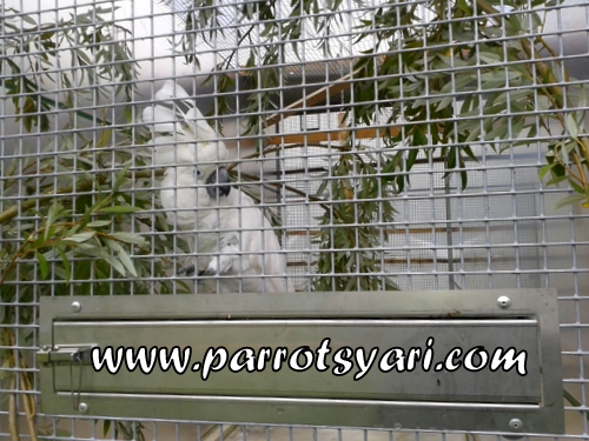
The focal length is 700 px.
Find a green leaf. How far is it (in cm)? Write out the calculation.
Position in the image: (119, 209)
Edge pixels: (98, 211), (141, 208)
Span in the image = √((141 − 98)² + (211 − 208)²) = 43 px
True span ≈ 6.6 cm
Depth = focal length × true span / span in the image = 700 × 6.6 / 43 = 107.4 cm
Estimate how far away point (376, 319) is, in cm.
98.4
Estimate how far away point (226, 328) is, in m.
1.02
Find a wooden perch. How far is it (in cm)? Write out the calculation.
Position in the image: (332, 135)
Edge pixels: (266, 139), (398, 131)
Span in the image = √((398 − 266)² + (139 − 131)²) = 132 px
True span ≈ 25.5 cm
Depth = focal length × true span / span in the image = 700 × 25.5 / 132 = 135.2 cm
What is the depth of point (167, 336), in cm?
104.0
